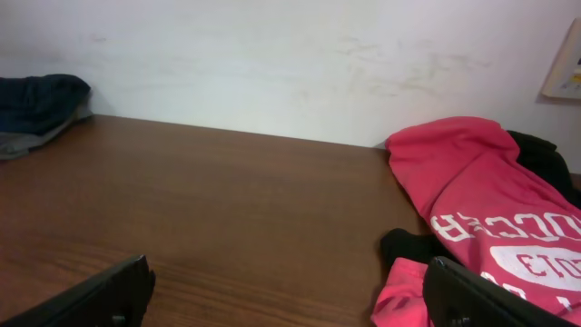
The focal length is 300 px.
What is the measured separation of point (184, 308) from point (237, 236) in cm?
10.5

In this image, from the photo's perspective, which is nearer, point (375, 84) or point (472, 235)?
point (472, 235)

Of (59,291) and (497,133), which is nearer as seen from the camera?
(59,291)

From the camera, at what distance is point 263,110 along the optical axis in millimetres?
624

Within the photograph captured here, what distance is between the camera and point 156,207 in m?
0.405

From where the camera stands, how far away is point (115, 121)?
2.225 ft

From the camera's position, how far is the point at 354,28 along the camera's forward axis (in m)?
0.519

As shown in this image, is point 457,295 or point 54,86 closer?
point 457,295

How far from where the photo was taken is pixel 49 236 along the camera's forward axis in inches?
13.63

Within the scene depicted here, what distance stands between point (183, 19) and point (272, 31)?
0.584 ft

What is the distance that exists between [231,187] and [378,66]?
0.342 m

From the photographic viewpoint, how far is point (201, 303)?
0.278m

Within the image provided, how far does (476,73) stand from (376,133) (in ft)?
0.654

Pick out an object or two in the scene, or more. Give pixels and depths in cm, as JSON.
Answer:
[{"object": "white wall", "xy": [273, 64], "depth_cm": 57.5}]

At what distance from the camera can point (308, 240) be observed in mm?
362

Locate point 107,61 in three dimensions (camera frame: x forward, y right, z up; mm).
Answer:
(639, -394, 222)

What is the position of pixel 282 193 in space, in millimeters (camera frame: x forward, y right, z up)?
(452, -8, -46)

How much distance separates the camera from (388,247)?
1.115 ft
